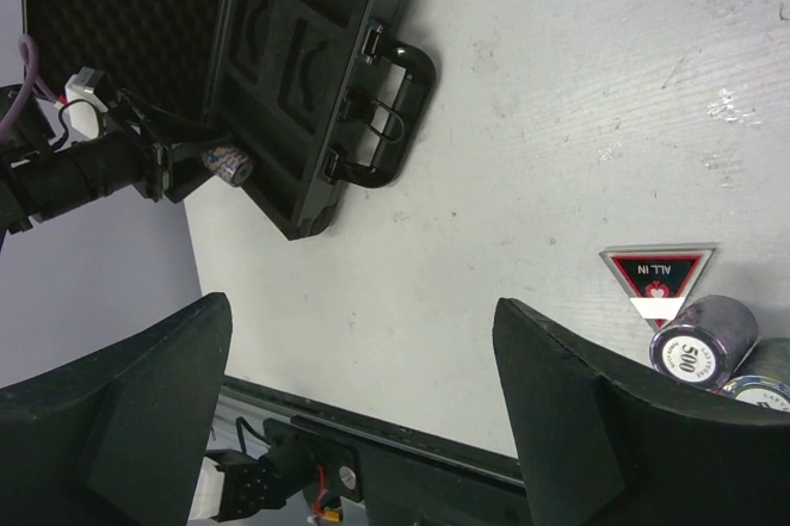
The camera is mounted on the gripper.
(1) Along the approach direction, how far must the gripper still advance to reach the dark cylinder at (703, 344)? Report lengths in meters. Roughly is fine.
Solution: Around 0.05 meters
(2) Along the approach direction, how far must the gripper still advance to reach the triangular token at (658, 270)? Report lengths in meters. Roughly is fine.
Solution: Around 0.12 meters
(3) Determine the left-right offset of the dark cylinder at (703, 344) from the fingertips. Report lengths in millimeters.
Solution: 182 millimeters to the right
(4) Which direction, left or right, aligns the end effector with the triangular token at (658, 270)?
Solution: Right
